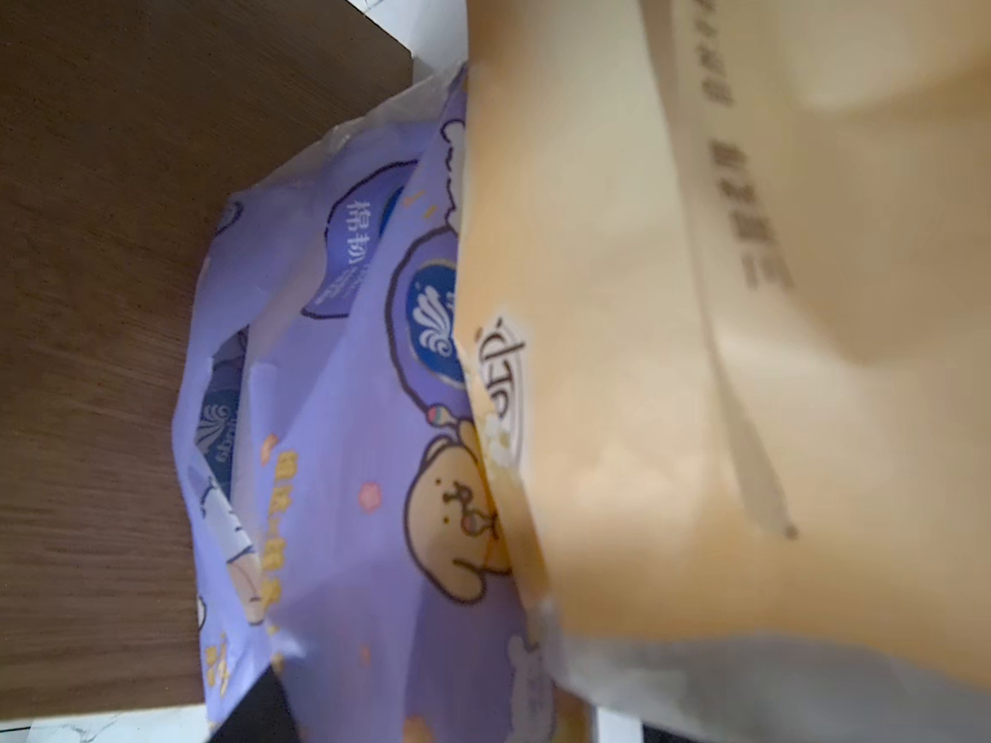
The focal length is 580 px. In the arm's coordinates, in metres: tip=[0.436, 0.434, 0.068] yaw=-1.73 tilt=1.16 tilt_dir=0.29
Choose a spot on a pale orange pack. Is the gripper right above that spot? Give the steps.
Pale orange pack: at (887, 264)
Going straight down, the gripper lands at: (493, 662)
Offset right in the image ~ 0.071 m
Offset up in the image ~ 0.028 m
Image right, in the arm's axes = (cos(yaw), sin(yaw)) = (cos(-1.73), sin(-1.73)) = (-0.159, -0.987)
Image up, in the arm's axes = (-sin(yaw), cos(yaw)) = (0.987, -0.159)
Move = offset right * image right + offset up * image up = 0.071 * (-0.159, -0.987) + 0.028 * (0.987, -0.159) = (0.016, -0.075) m
New position = tip + move = (0.436, 0.434) + (0.016, -0.075) = (0.452, 0.359) m
Length of the move = sqrt(0.016**2 + (-0.075)**2) = 0.077 m
Lined up (within 0.02 m)? 0.077 >= 0.02, so no
